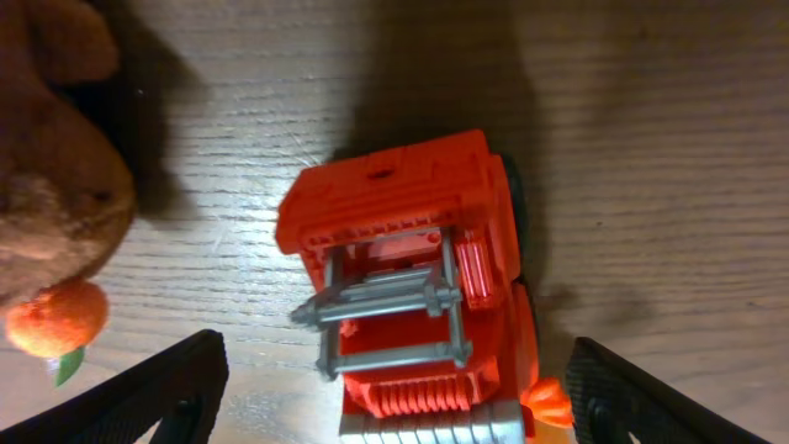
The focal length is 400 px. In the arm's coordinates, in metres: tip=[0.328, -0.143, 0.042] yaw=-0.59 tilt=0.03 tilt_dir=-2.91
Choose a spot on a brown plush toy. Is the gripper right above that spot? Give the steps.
Brown plush toy: at (67, 191)
Spot straight below the gripper: (390, 367)
Offset right in the picture ≈ -0.083 m
Offset up in the picture ≈ 0.035 m
Picture right, in the arm's axes = (cos(yaw), sin(yaw)) = (cos(-0.59), sin(-0.59)) = (0.831, -0.556)
Picture up, in the arm's axes = (-sin(yaw), cos(yaw)) = (0.556, 0.831)
Move = offset right × picture right + offset up × picture up = -0.083 × (0.831, -0.556) + 0.035 × (0.556, 0.831) = (-0.050, 0.075) m
Goal = tip + move = (0.328, -0.143) + (-0.050, 0.075) = (0.278, -0.068) m
Length of the move = √((-0.050)² + 0.075²) = 0.090 m
Lined up (within 0.02 m)? 0.090 ≥ 0.02, so no
